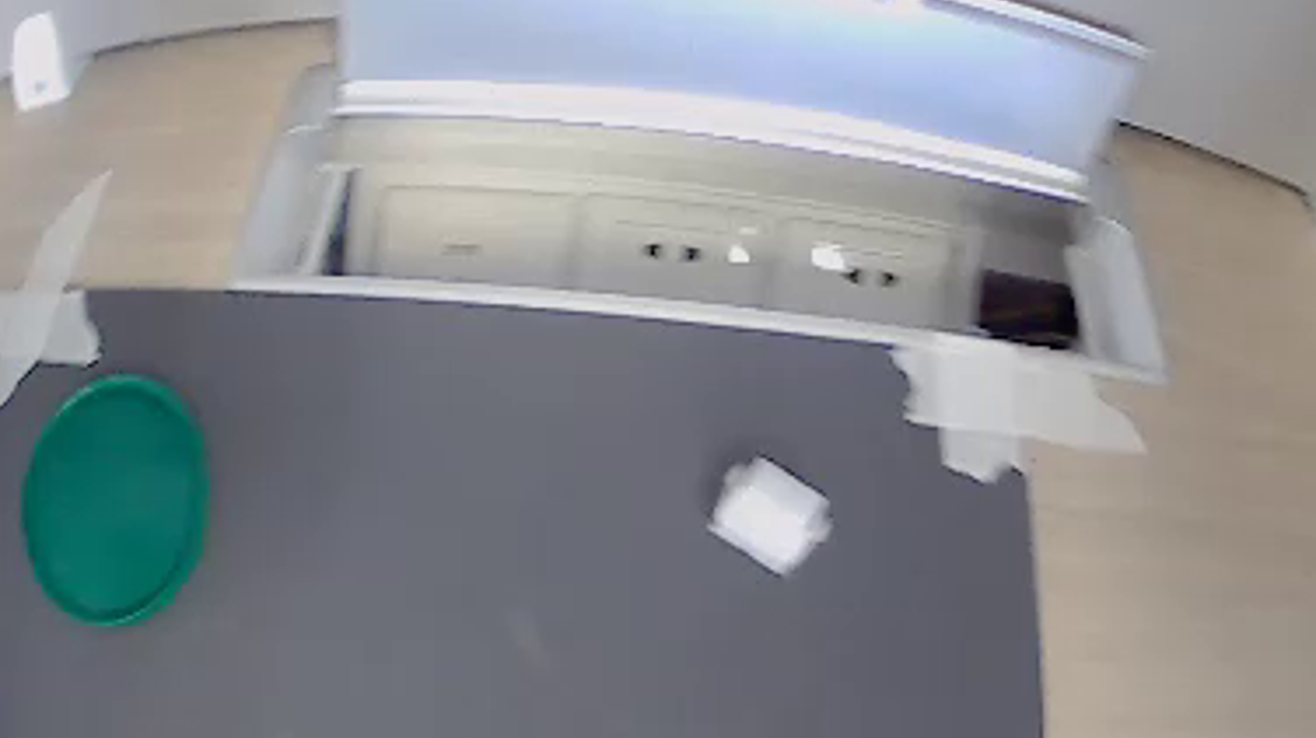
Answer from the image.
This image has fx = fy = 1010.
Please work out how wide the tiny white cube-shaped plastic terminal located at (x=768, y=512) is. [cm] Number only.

3.0

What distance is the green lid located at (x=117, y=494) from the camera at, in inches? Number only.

9.9

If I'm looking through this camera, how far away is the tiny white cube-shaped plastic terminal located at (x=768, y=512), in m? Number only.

0.289

